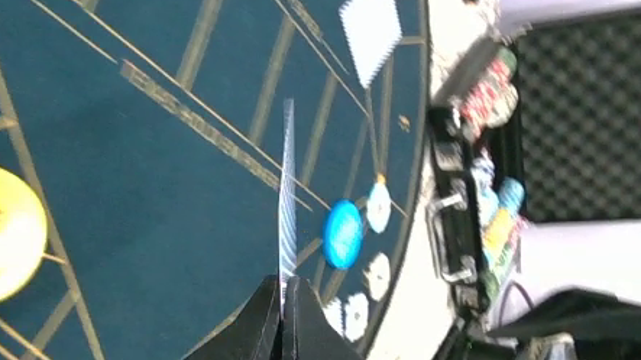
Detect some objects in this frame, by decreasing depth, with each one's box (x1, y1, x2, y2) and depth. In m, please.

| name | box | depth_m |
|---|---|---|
| white round object | [365, 253, 391, 302] | 0.493 |
| white round object | [366, 179, 392, 233] | 0.482 |
| white round object | [344, 292, 369, 343] | 0.464 |
| blue round lid | [323, 200, 363, 270] | 0.427 |

